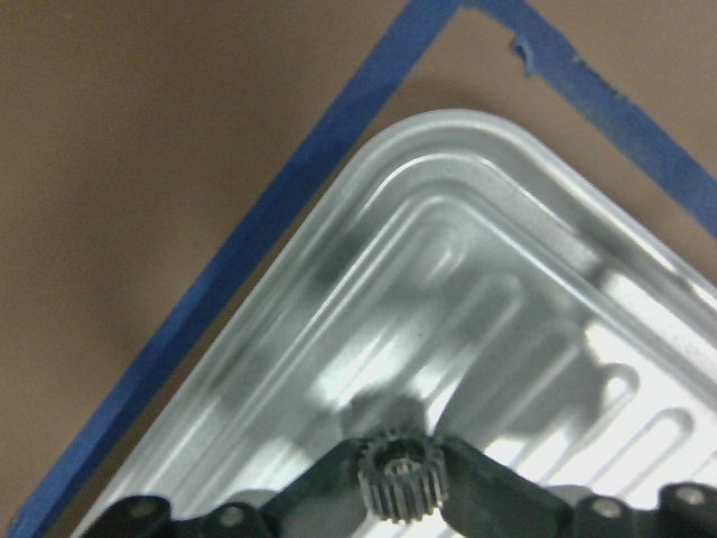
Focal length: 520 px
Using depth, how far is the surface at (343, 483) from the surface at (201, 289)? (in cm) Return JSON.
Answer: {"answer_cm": 6}
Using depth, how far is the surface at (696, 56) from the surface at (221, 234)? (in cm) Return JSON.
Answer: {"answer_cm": 12}
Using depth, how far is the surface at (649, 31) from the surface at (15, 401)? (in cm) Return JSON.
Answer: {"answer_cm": 19}
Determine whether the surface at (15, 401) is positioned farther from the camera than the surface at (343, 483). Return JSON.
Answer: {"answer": true}
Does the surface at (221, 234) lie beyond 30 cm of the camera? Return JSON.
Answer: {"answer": false}
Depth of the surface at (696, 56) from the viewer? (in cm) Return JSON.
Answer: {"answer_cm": 12}
